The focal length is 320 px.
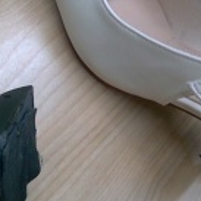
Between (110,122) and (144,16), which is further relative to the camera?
(144,16)

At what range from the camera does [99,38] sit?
166 millimetres

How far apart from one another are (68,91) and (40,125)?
0.026m

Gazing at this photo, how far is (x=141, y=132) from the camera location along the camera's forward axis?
0.629ft

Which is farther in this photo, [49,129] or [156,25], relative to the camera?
[156,25]

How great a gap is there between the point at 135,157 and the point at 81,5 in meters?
0.090

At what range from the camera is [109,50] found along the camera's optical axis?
164 millimetres

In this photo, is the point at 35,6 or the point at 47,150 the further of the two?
the point at 35,6

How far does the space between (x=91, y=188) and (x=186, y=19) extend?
0.118m

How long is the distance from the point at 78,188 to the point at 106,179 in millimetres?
17

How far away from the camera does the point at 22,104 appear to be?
89mm

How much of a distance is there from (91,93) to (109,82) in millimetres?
13

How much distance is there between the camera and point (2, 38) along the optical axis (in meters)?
0.171

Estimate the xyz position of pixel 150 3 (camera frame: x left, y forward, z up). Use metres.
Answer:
(-0.033, 0.213, 0.064)

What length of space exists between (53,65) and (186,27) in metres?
0.088

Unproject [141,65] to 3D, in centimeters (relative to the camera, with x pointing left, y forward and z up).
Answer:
(-2.0, 15.6, 1.7)

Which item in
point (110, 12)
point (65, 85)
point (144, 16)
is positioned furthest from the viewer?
point (144, 16)

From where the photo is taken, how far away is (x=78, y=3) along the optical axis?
0.553ft

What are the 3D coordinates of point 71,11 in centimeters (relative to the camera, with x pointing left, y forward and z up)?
(1.6, 17.3, 4.8)

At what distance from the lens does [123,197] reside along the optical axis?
172 millimetres

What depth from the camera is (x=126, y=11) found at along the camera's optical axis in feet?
0.686

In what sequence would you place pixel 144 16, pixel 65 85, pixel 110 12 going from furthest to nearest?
pixel 144 16 > pixel 65 85 > pixel 110 12

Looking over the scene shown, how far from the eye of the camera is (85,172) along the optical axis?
0.549 feet
